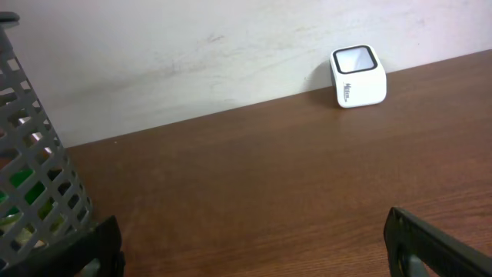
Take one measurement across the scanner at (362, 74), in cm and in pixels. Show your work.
Actual size: about 9.2 cm
Endpoints: (333, 80), (384, 71)
Size in pixels = sqrt((384 - 333)^2 + (80 - 71)^2) = 52 px
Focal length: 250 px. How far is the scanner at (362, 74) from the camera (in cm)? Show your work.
Distance = focal length * actual size / size in pixels = 250 * 9.2 / 52 = 44.2 cm
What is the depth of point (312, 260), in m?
0.252
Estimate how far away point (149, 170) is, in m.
0.472
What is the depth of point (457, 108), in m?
0.413
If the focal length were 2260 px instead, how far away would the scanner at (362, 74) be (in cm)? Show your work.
Distance = focal length * actual size / size in pixels = 2260 * 9.2 / 52 = 399.8 cm
